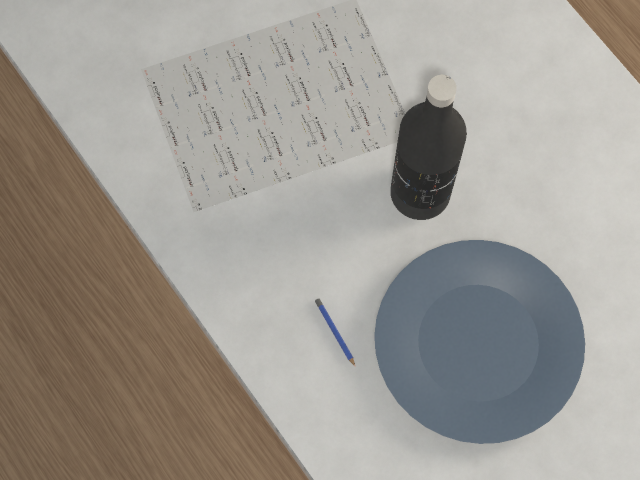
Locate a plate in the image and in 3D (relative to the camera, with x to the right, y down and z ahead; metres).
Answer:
[479, 341], at (0.192, 0.122, 1.674)

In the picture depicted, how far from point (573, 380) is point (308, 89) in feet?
1.634

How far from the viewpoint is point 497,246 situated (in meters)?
1.700

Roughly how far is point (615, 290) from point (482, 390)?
210 mm

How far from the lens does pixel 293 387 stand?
5.439 feet

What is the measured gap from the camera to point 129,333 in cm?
241.6

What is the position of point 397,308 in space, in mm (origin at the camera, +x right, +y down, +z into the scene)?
(93, 83, 1677)

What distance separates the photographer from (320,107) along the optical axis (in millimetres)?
1778

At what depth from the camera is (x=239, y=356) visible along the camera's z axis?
5.478 feet

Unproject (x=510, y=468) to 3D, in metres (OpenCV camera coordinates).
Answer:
(0.223, 0.267, 1.628)

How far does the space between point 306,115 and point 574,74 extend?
0.351m

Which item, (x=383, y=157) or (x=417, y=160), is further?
(x=383, y=157)

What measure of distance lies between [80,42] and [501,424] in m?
0.727

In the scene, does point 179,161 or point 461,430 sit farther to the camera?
point 179,161

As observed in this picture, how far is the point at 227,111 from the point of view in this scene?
1.775 metres

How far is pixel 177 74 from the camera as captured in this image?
1792 millimetres

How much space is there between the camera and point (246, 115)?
177.4 centimetres

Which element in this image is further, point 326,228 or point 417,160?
point 326,228
